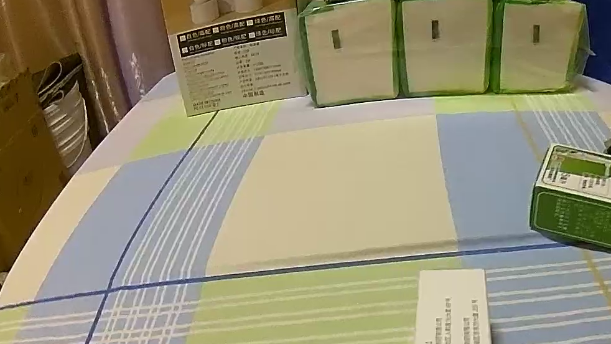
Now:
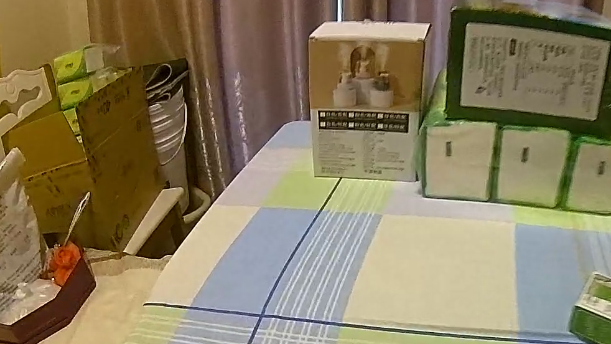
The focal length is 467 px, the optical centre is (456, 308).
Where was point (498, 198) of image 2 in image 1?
[410, 91]
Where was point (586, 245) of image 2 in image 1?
[534, 125]
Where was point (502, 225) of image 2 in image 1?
[419, 119]
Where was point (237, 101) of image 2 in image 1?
[137, 83]
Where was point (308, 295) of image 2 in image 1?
[164, 251]
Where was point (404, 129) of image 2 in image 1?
[281, 32]
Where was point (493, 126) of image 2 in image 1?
[388, 0]
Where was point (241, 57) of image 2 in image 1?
[133, 37]
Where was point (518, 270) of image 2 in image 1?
[446, 165]
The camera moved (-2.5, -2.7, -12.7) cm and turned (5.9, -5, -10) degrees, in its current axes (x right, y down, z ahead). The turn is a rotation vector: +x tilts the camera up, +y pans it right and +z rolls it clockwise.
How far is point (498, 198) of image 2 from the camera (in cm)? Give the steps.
Same point in image 1: (410, 91)
Lens distortion: too large to triangulate
Depth ≈ 53.6 cm
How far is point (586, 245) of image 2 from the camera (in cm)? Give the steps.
Same point in image 1: (534, 125)
Lens distortion: too large to triangulate
Depth ≈ 48.9 cm
